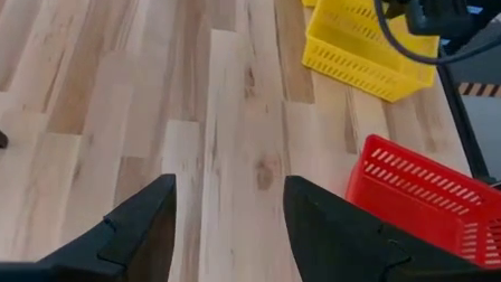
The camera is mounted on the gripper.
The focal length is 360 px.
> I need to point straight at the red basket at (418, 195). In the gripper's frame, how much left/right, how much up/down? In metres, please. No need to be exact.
0.22 m to the right / 0.14 m down.
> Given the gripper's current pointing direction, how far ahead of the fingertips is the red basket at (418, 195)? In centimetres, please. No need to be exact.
25 cm.
